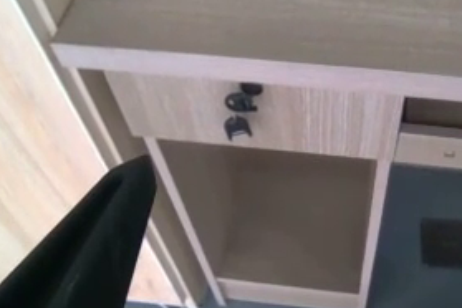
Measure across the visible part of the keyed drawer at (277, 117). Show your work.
True span ≈ 28.4 cm
Edge pixels: (120, 104), (396, 128)
Apparent span = √((396 − 120)² + (128 − 104)²) = 277 px
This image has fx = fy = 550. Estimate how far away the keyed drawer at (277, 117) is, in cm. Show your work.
Depth = focal length × true span ÷ apparent span = 550 × 28.4 ÷ 277 = 56.4 cm
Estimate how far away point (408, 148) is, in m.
0.57
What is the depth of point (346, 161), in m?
1.11
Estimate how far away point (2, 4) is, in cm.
45.3
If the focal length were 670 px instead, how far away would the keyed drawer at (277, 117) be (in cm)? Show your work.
Depth = focal length × true span ÷ apparent span = 670 × 28.4 ÷ 277 = 68.7 cm
